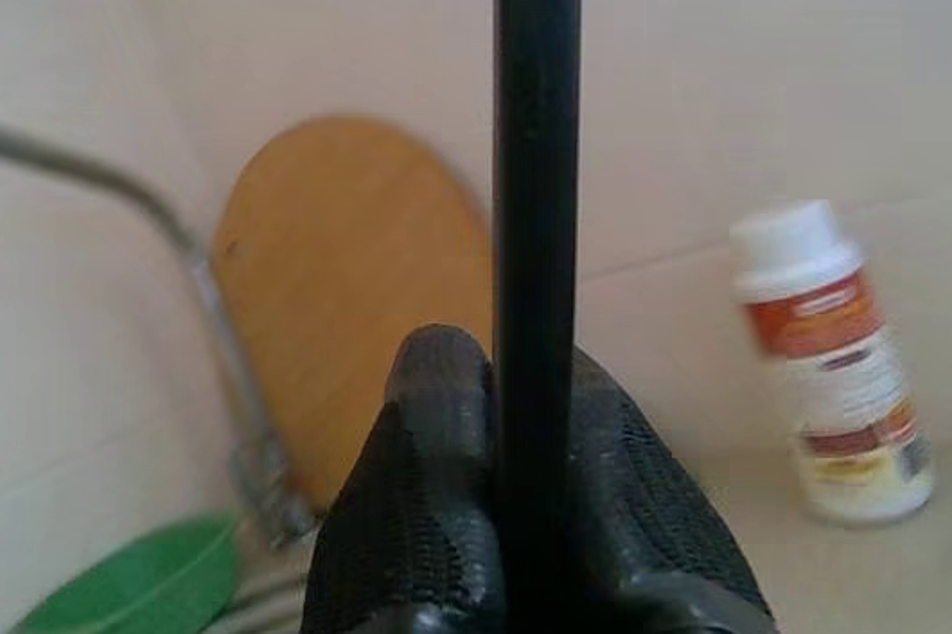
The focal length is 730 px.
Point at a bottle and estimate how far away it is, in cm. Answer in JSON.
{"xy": [863, 457], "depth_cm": 29.8}
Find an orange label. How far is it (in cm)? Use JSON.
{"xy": [830, 317], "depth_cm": 29.3}
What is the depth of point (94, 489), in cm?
52.5
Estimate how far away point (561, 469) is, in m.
0.062
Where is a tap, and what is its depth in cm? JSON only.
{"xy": [259, 464], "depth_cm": 52.3}
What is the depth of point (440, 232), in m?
0.467
